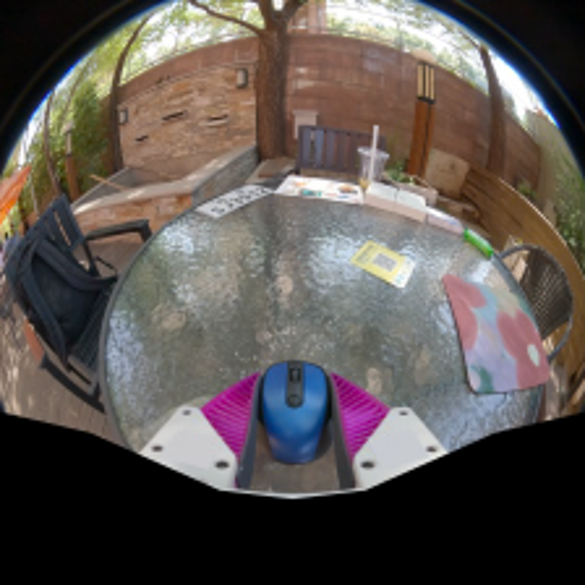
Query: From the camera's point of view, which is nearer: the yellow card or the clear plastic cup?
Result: the yellow card
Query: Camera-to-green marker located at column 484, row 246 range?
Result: 14.9 in
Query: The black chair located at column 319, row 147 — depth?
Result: 40.9 in
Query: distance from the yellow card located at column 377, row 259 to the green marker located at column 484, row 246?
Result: 12.8 in
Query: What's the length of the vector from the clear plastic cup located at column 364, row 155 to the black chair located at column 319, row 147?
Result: 26.5 in
